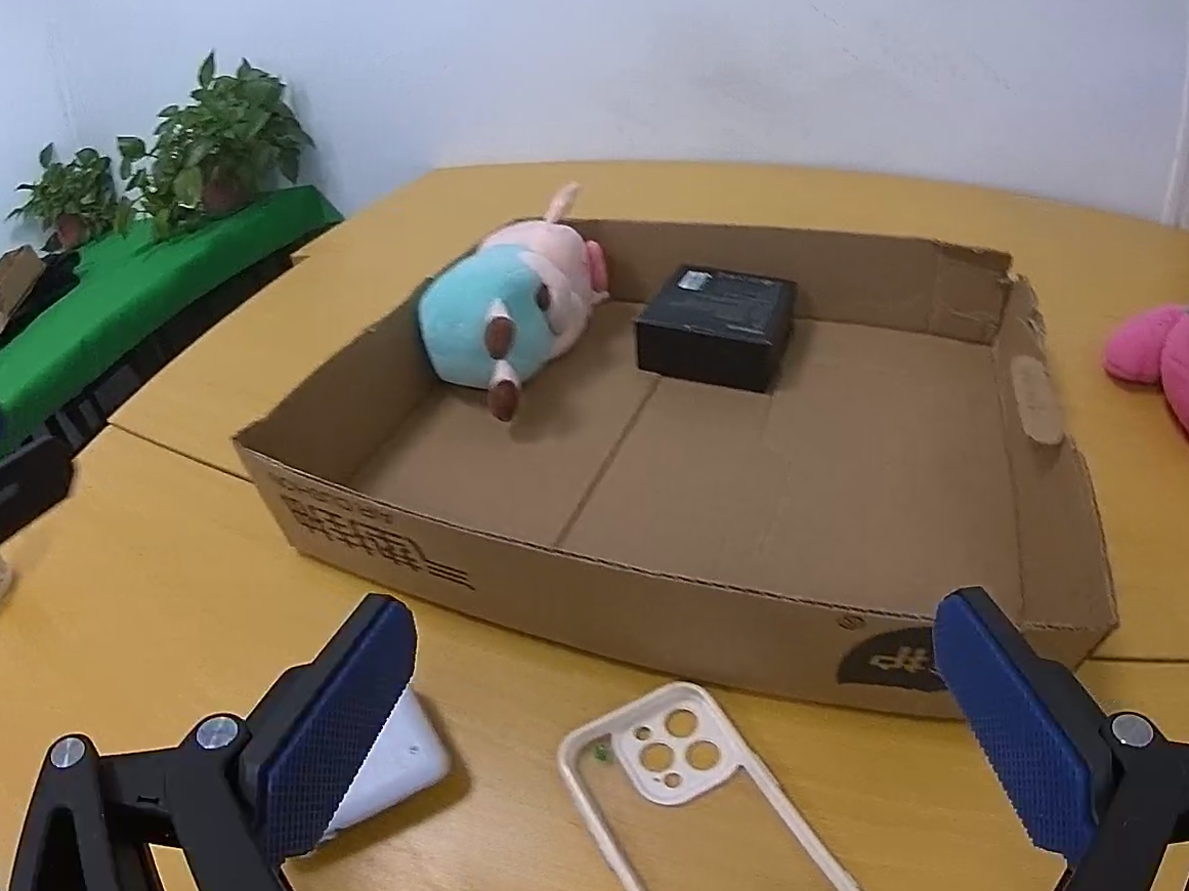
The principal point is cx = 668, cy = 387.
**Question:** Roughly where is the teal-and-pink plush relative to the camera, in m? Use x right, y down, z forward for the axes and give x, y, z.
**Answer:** (-0.109, -0.071, 0.401)

